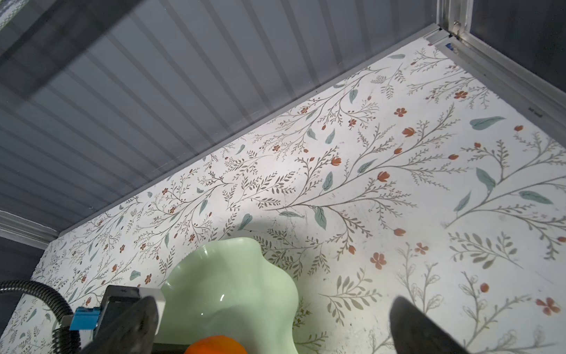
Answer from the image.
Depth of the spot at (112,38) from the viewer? 391 mm
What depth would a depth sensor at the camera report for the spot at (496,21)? 370 mm
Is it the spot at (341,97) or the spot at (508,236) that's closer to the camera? The spot at (508,236)
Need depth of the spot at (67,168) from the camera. 577 mm
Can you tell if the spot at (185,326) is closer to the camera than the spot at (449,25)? Yep
